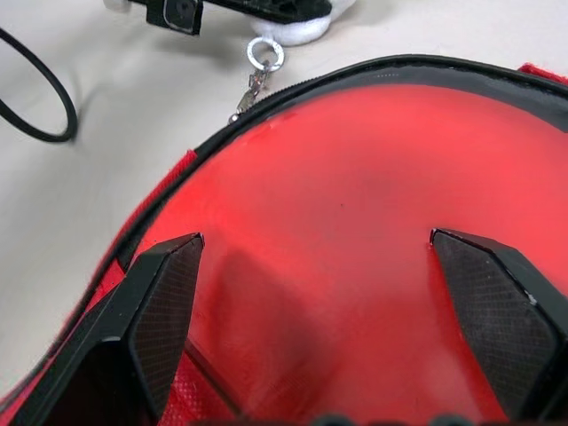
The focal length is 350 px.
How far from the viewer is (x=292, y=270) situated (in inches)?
4.27

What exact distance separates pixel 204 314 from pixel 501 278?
0.253 feet

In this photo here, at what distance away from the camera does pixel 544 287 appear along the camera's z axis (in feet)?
0.214

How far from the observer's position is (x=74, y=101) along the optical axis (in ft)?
0.711

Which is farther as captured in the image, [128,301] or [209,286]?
[209,286]

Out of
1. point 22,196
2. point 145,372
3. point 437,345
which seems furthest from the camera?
point 22,196

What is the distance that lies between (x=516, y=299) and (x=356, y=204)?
5.7 centimetres

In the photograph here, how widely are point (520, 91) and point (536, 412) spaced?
124 millimetres

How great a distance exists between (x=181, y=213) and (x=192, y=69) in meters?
0.125

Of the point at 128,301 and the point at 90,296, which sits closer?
the point at 128,301

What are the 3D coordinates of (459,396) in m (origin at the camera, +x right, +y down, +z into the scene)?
(0.043, 0.044, 0.083)

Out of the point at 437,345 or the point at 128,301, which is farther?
the point at 437,345

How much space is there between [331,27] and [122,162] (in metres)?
0.144

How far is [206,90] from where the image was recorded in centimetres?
19.5

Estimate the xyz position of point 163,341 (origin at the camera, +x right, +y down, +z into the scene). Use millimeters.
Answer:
(-24, 27, 72)

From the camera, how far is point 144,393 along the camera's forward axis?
0.208 ft

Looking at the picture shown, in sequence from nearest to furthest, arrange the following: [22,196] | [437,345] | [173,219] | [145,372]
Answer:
[145,372] → [437,345] → [173,219] → [22,196]

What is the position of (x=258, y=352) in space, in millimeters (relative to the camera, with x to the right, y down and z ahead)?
(-6, 39, 97)

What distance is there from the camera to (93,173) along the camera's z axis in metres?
0.177

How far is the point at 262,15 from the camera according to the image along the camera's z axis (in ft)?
0.643

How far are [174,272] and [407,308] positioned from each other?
6.4 cm

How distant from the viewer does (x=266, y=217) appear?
0.120 meters

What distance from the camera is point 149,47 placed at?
23.5 cm
